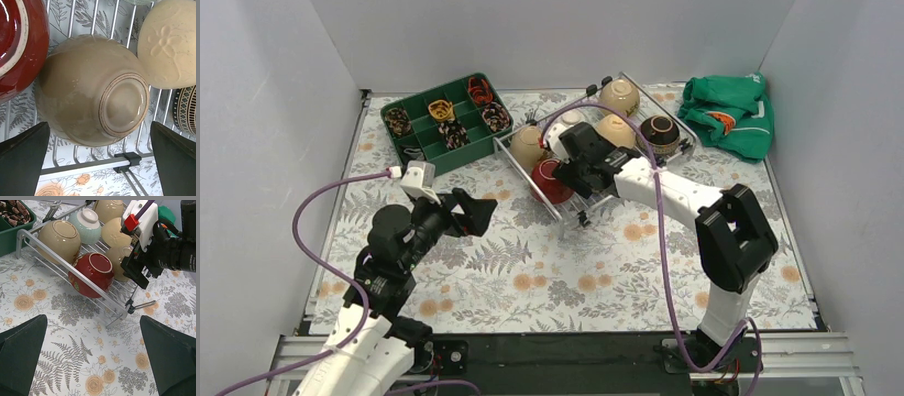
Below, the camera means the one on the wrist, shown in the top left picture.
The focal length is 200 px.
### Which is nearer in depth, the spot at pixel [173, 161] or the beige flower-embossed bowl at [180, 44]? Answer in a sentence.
The spot at pixel [173, 161] is closest.

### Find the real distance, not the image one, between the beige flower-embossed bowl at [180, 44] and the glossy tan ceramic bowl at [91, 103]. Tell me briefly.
Somewhere around 4.7in.

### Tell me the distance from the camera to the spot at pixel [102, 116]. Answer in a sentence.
The depth is 5.5in.

